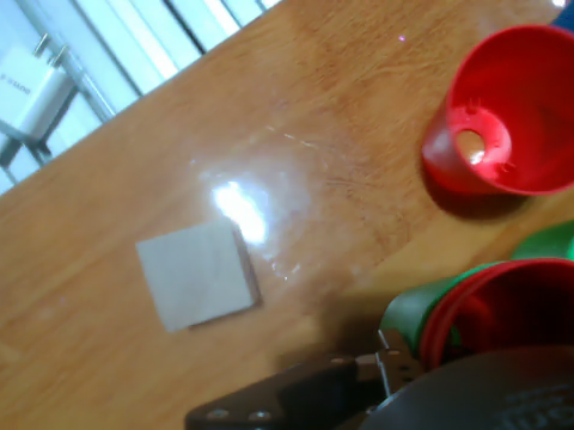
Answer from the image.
point [105, 288] depth from viewpoint = 32.7 cm
camera depth of point [385, 257] = 32.6 cm
farther from viewpoint point [502, 120] vs point [229, 289] = Point [502, 120]
point [319, 160] ↔ point [356, 232] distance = 4.9 cm
depth at point [356, 232] = 32.7 cm
real distance point [105, 288] to point [229, 289] = 9.4 cm
point [319, 160] range from camera = 32.9 cm
